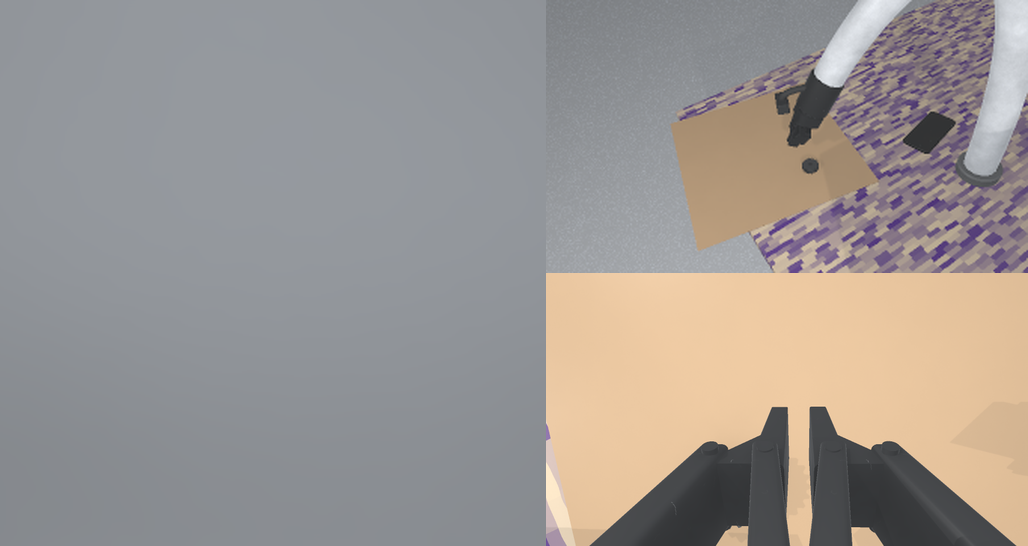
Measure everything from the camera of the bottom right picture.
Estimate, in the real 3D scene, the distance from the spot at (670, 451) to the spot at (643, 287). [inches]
My estimate is 3.8 in.
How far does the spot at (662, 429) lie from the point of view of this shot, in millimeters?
The camera is 161 mm from the spot at (662, 429).
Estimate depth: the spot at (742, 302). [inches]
Looks like 6.2 in.
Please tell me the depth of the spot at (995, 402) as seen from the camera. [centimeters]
I'd estimate 15.3 cm.
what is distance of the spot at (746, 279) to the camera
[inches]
I'd say 6.2 in.
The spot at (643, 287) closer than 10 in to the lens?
yes
